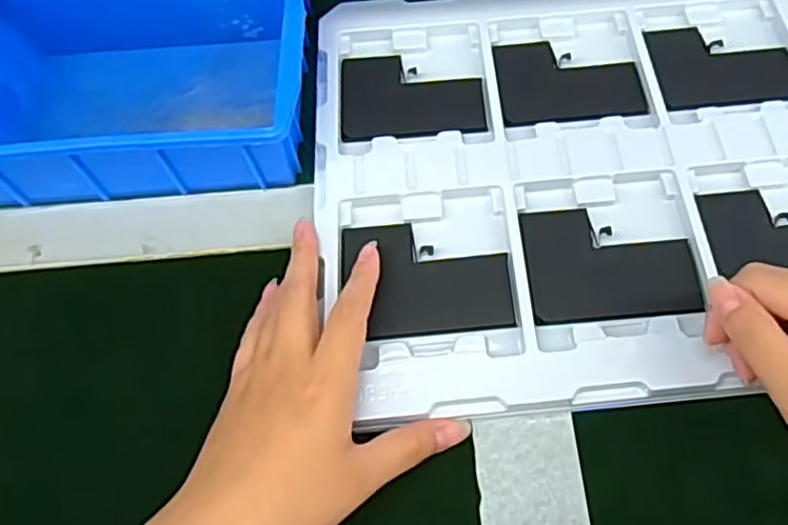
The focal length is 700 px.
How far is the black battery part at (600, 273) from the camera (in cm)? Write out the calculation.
Endpoints: (526, 273), (694, 259)
Real size ≈ 9.2 cm
Size in pixels = sqrt((694 - 526)^2 + (273 - 259)^2) = 169 px
Distance from the camera = focal length * real size / size in pixels = 700 * 9.2 / 169 = 38.1 cm
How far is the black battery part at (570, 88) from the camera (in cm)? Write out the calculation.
Endpoints: (498, 88), (639, 75)
Real size ≈ 9.1 cm
Size in pixels = sqrt((639 - 498)^2 + (88 - 75)^2) = 142 px
Distance from the camera = focal length * real size / size in pixels = 700 * 9.1 / 142 = 44.9 cm
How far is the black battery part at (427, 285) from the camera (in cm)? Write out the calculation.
Endpoints: (342, 279), (510, 279)
Real size ≈ 9.3 cm
Size in pixels = 510 - 342 = 168 px
Distance from the camera = focal length * real size / size in pixels = 700 * 9.3 / 168 = 38.8 cm
